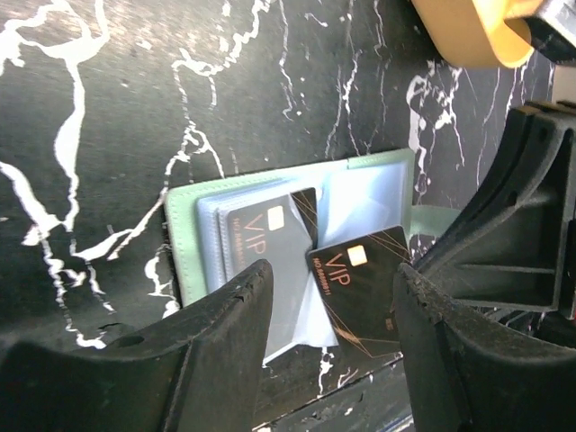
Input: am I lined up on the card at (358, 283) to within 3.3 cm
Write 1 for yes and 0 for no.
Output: 0
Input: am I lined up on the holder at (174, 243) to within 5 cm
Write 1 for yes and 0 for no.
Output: 0
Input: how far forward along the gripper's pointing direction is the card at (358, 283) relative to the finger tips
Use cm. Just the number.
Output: 3
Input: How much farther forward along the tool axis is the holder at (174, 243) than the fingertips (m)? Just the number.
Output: 0.02
